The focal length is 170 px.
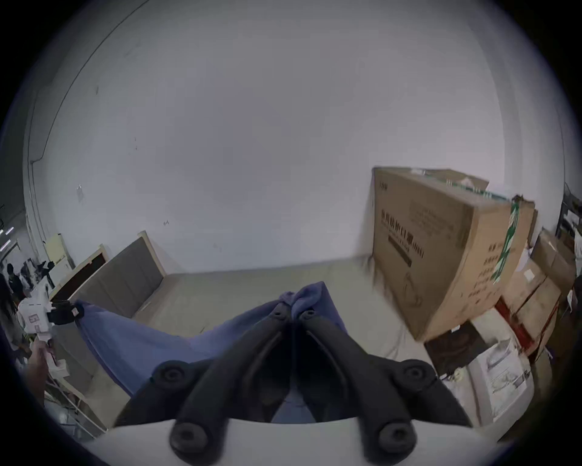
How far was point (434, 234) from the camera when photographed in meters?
0.372

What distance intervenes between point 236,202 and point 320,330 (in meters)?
0.872

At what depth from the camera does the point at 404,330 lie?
0.480 metres

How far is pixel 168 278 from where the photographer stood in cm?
104.3

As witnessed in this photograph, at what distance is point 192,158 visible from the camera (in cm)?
76.6

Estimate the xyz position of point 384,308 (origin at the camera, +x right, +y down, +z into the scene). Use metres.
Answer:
(0.386, 0.309, 0.601)

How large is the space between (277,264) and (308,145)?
0.677 meters

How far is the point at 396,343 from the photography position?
0.445 m

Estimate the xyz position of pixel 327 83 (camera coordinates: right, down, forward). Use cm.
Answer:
(16.9, -68.7, 58.6)

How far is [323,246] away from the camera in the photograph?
952 millimetres

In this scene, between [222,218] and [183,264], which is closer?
[222,218]

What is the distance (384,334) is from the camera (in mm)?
496

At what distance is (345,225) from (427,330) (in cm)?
64.1

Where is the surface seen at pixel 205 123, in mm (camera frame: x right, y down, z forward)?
(-432, -555, 686)

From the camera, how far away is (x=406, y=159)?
0.713m

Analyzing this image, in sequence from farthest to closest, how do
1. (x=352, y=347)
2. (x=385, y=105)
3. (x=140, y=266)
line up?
(x=140, y=266) → (x=385, y=105) → (x=352, y=347)

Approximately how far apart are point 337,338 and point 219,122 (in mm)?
933

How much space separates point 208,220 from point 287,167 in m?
0.534

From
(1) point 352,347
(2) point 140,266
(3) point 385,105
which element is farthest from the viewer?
(2) point 140,266

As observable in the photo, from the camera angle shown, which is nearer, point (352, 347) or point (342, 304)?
point (352, 347)

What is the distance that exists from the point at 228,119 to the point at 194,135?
0.661 feet

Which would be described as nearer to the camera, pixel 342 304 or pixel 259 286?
pixel 342 304

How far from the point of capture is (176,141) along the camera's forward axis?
722 millimetres
